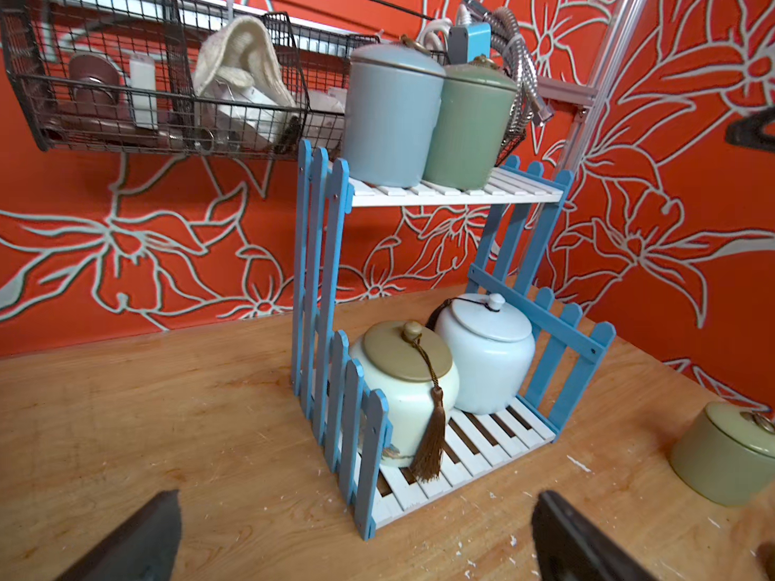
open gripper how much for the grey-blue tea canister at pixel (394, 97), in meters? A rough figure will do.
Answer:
0.07 meters
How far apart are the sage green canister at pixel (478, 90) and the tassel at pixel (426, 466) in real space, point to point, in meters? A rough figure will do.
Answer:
0.33 meters
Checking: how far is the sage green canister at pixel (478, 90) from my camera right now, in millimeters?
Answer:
291 millimeters
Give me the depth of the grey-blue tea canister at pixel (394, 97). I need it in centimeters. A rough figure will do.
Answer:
26 centimeters
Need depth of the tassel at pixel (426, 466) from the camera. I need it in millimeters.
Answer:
358 millimeters
